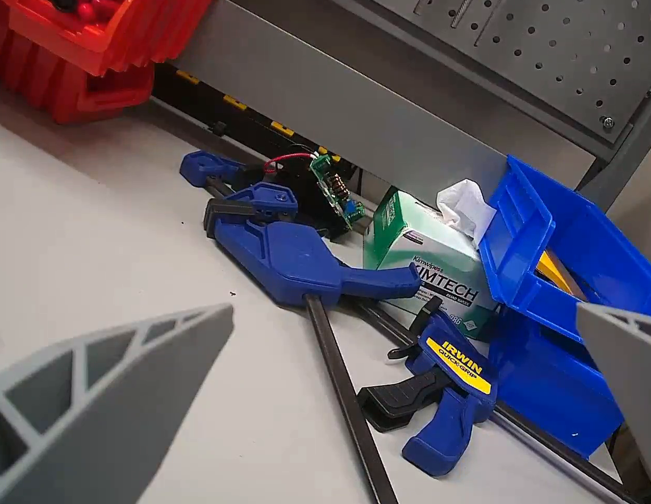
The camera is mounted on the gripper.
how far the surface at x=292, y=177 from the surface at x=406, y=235 12.9 cm
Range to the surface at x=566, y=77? 45.6 cm
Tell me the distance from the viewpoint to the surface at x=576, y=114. 47.0 cm
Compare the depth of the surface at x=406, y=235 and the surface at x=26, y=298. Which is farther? the surface at x=406, y=235
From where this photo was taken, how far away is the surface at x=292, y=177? 48.9 cm
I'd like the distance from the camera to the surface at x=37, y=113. 44.7 cm
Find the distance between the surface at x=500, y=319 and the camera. 45.0 cm
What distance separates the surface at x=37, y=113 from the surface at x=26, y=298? 23.9 cm
